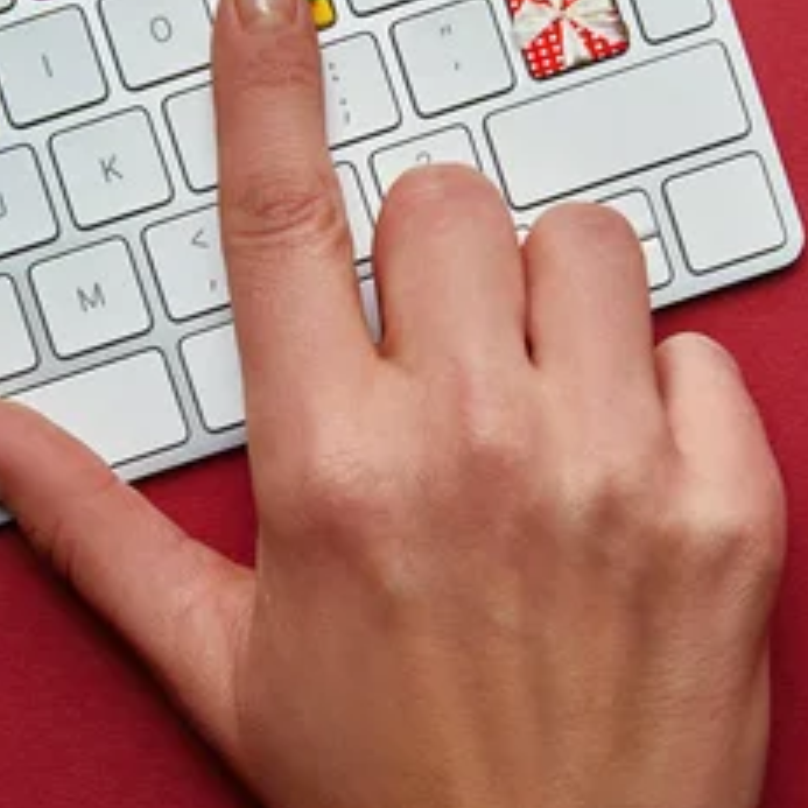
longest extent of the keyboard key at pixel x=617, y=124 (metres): 0.040
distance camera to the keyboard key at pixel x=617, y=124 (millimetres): 495
